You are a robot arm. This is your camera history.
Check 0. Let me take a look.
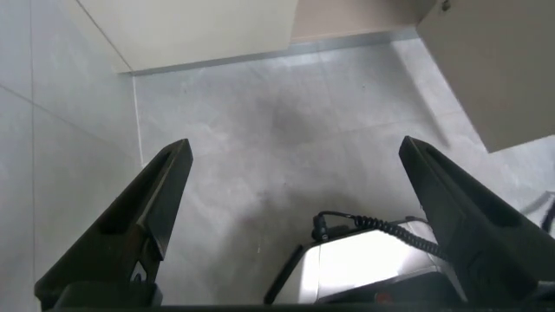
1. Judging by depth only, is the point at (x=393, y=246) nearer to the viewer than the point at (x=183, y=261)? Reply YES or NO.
YES.
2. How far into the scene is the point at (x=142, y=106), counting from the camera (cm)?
76.5 centimeters.
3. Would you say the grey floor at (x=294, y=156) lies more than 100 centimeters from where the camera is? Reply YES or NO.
NO.
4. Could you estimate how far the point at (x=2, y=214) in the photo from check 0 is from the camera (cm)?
29.6 centimeters.
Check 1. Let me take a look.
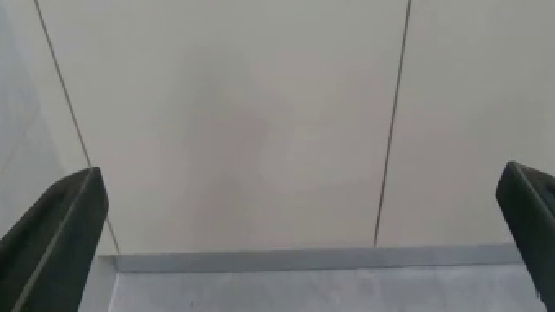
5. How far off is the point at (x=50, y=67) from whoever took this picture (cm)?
60.5 centimeters.
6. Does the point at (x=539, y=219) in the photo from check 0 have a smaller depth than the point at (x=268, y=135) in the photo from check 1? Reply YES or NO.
NO.
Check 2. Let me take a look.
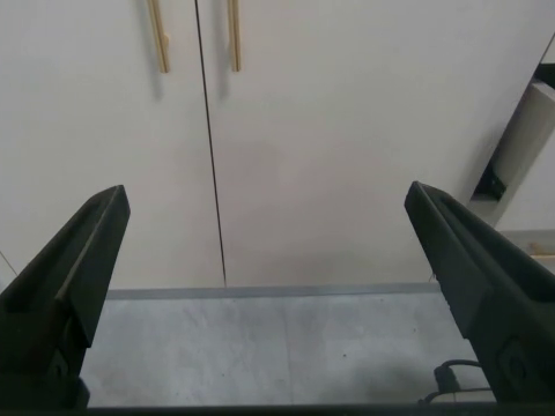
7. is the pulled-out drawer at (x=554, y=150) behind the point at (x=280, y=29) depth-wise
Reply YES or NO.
YES.
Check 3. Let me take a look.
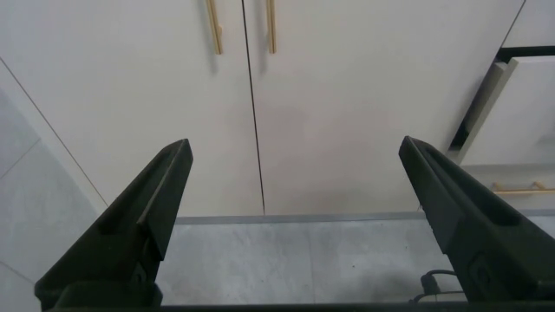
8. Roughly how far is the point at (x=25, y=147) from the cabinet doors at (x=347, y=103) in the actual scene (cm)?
59.4 centimeters.
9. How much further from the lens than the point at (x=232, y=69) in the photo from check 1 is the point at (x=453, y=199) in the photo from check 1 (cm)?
14.4 centimeters.
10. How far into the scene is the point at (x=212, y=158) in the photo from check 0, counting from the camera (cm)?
76.4 centimeters.
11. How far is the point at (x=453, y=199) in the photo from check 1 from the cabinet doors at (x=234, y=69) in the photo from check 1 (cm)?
37.0 centimeters.
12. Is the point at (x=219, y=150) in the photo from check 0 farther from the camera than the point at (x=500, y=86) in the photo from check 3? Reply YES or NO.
YES.
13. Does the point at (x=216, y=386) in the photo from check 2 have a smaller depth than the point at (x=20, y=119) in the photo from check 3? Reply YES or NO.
NO.
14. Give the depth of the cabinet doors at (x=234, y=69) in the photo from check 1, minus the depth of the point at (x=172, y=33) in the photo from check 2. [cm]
22.1 centimeters.
